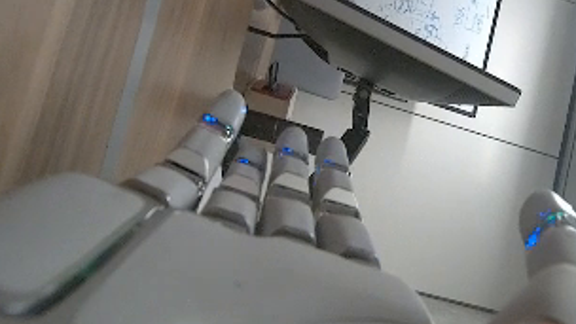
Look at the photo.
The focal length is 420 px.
Q1. Work out how far the point at 444,209 is from the camera's viewpoint. Give it in m.
A1. Its depth is about 1.71 meters.

Q2. Work out how far the point at 451,256 is from the camera's viewpoint. Give it in m.
A2. Its depth is about 1.71 meters.

Q3. Work out how far the point at 432,266 is from the camera's viewpoint. Give it in m.
A3. Its depth is about 1.72 meters.

Q4. Work out how far the point at 226,80 is from the camera's viewpoint. Give it in m.
A4. Its depth is about 0.37 meters.

Q5. Work out how far the point at 431,268 is from the camera's viewpoint. Give it in m.
A5. Its depth is about 1.72 meters.

